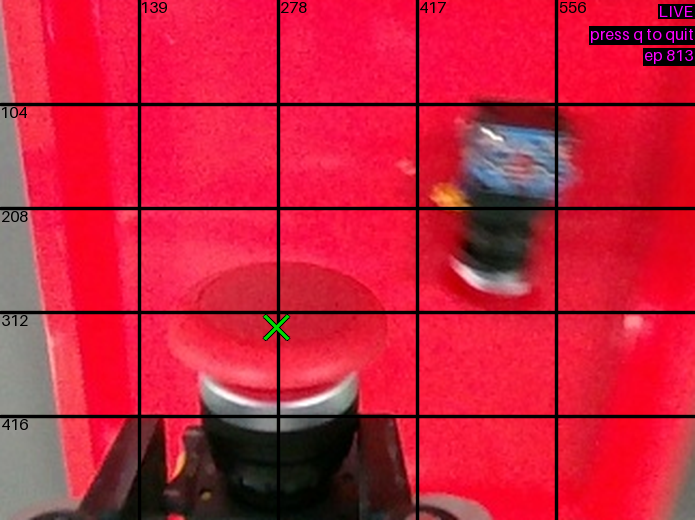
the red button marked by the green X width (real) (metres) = 0.038
